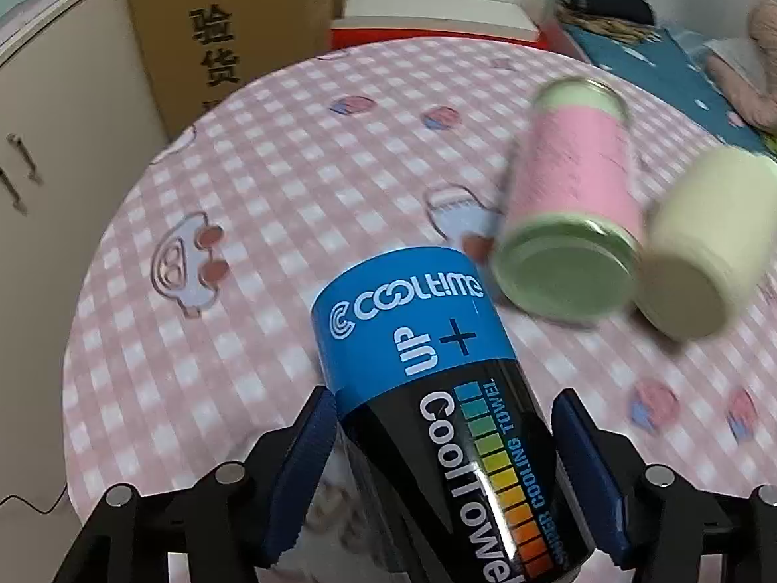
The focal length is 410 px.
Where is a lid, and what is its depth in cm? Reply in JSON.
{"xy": [561, 268], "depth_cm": 16.4}
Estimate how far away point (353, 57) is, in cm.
31.7
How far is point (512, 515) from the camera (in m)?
0.085
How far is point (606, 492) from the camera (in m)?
0.069
